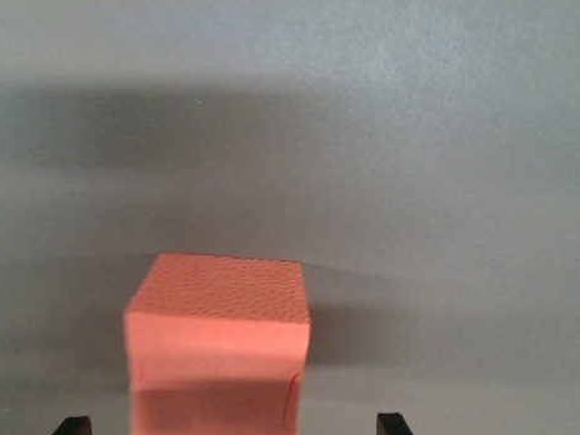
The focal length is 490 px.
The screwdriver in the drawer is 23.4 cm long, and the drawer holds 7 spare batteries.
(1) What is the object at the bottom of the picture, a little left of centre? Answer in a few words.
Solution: An orange block
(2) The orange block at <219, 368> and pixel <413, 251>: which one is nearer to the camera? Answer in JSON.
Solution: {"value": "orange block at <219, 368>"}
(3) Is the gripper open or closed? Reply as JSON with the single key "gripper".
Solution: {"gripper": "open"}
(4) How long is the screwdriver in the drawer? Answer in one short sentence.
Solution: The screwdriver is 23.4 cm long.
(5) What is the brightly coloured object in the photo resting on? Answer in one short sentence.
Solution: It is resting on a plain greyish surface.
